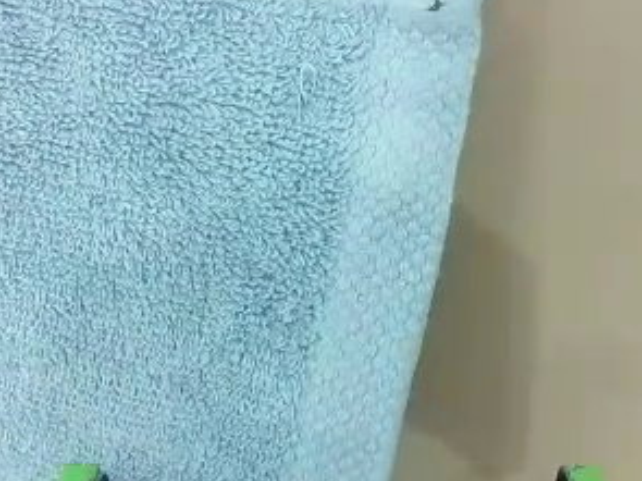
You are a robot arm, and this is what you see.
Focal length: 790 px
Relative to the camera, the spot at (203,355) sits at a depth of 0.152 m.
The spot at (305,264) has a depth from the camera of 0.146 m.
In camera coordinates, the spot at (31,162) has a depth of 0.143 m.
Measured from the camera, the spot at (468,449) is 0.156 m away.
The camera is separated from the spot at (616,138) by 0.136 m.
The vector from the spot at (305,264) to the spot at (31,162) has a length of 0.056 m.
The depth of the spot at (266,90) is 0.137 m.
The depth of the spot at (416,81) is 0.134 m.
